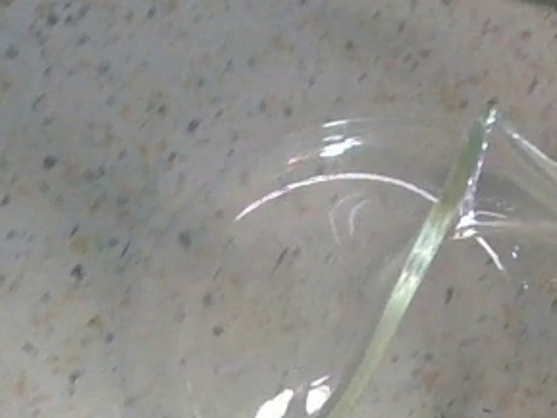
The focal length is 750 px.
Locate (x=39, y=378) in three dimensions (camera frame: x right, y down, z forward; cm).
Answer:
(-5.6, 4.0, 17.4)

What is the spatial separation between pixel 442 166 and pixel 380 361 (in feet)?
0.179

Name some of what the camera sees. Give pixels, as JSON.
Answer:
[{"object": "clear glass vessel", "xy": [415, 274]}]

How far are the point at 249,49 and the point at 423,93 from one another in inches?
1.91

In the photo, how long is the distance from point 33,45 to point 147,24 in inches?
1.04

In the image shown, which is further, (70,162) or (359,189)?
(359,189)

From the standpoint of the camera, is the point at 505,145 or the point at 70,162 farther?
the point at 505,145

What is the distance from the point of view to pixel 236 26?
183 millimetres

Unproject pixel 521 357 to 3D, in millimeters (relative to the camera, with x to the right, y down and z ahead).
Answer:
(69, 43, 215)

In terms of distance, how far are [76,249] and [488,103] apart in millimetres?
115

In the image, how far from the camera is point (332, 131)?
0.192m

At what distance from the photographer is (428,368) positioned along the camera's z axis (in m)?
0.206

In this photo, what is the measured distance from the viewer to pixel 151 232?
0.180 meters

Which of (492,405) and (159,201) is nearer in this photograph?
(159,201)

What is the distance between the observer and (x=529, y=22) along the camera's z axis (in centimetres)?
20.8

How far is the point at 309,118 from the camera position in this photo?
190 millimetres

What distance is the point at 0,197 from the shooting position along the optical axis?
0.168 metres

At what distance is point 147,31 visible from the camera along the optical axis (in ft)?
0.578
